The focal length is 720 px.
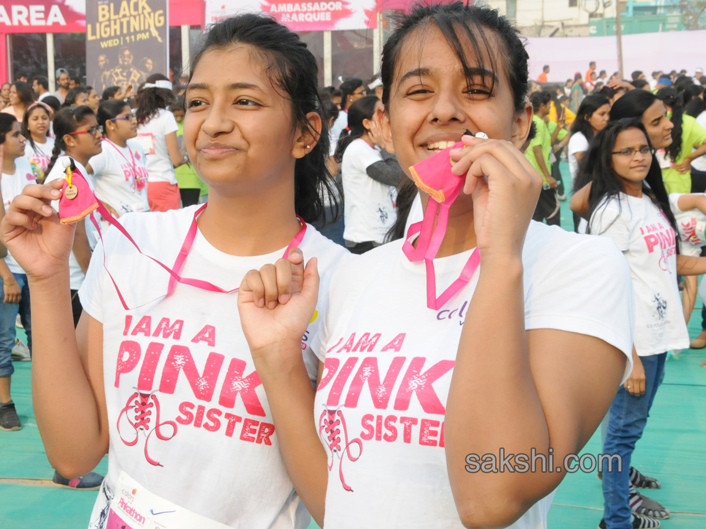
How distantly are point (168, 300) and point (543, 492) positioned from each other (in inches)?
34.3

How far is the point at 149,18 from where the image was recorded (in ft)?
30.9

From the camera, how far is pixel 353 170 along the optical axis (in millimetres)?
5900

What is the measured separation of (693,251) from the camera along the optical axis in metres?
5.77

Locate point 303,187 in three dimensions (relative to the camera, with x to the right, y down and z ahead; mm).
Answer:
(-123, -191, 1793)

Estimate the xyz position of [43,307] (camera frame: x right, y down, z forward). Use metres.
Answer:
(-0.64, 0.09, 1.48)

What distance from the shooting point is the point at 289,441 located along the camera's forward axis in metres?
1.34

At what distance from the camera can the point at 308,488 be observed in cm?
135

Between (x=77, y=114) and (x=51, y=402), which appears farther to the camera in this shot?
(x=77, y=114)

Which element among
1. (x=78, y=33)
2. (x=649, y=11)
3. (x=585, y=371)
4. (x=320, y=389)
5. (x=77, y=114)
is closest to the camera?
(x=585, y=371)

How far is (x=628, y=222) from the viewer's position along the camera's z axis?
10.5 ft

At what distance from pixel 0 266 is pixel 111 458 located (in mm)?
3375

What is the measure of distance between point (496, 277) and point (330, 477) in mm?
492

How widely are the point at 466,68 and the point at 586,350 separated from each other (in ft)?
1.75

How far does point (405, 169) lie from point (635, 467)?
3.15m

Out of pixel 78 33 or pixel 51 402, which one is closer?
pixel 51 402

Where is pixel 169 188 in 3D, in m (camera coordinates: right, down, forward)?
(-1.90, -0.79, 7.47)

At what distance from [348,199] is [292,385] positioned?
473 centimetres

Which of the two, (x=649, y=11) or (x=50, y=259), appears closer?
(x=50, y=259)

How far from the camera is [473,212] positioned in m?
1.16

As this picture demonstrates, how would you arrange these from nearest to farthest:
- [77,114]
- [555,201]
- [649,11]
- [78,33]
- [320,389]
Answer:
[320,389] < [77,114] < [555,201] < [78,33] < [649,11]

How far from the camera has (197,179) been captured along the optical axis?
811 centimetres

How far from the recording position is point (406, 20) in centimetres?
145
